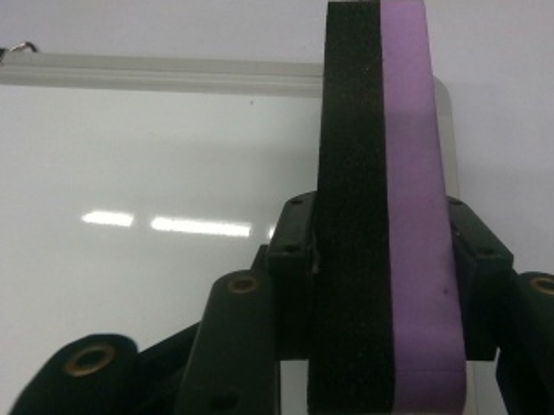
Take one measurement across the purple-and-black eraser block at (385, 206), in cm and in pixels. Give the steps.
Physical size ≈ 2.8 cm
Opposite edges: (316, 206), (446, 206)
Apparent size = 446 - 316 = 130 px
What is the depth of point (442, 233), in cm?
8.0
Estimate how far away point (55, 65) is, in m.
0.165
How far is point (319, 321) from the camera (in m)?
0.072
